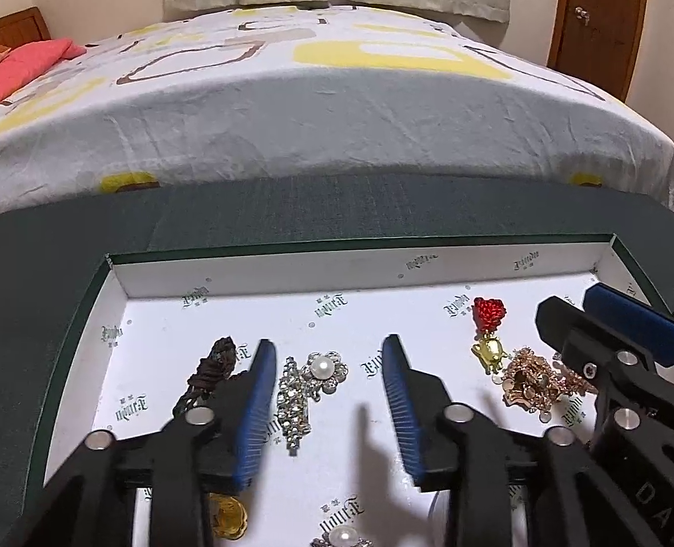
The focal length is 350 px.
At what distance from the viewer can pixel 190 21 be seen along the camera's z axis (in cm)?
106.5

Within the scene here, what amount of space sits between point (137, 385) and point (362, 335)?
0.120 metres

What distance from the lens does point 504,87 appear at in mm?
311

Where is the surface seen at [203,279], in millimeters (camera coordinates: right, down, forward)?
(-74, 4, 185)

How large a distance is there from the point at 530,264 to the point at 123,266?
247 mm

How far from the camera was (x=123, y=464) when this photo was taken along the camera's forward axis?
63 millimetres

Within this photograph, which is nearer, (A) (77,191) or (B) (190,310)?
(B) (190,310)

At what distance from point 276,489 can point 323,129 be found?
309mm

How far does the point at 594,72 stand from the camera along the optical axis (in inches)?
58.29

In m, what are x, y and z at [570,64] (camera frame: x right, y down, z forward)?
(1.408, -1.229, 1.463)

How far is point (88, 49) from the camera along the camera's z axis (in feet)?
3.370

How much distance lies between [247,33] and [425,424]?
31.38 inches

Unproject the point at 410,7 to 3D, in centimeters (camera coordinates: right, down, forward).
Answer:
(35.0, -123.4, 125.5)

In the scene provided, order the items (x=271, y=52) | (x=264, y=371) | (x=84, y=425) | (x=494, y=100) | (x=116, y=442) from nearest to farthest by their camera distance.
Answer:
(x=116, y=442) → (x=264, y=371) → (x=84, y=425) → (x=494, y=100) → (x=271, y=52)

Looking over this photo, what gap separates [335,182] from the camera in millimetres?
325

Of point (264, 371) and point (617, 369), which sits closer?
point (617, 369)

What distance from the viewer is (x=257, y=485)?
12.4 cm

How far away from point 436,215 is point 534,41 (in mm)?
1971

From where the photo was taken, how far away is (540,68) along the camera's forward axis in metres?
0.500

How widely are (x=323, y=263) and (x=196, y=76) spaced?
0.981ft

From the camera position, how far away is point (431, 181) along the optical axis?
326mm

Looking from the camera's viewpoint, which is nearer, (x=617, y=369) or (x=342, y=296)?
(x=617, y=369)

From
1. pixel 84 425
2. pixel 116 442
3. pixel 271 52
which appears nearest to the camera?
pixel 116 442
